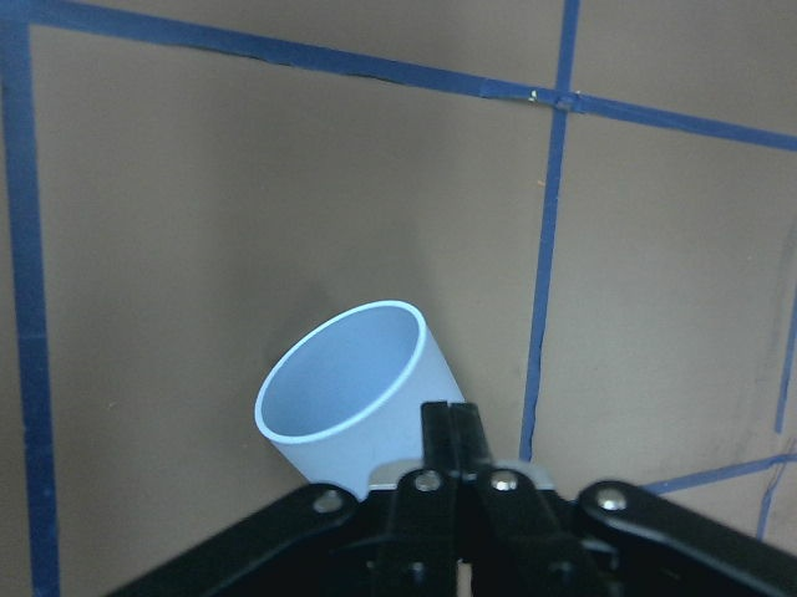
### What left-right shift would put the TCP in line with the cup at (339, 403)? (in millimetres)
left by 41

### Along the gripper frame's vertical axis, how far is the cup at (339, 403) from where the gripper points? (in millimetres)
down by 21

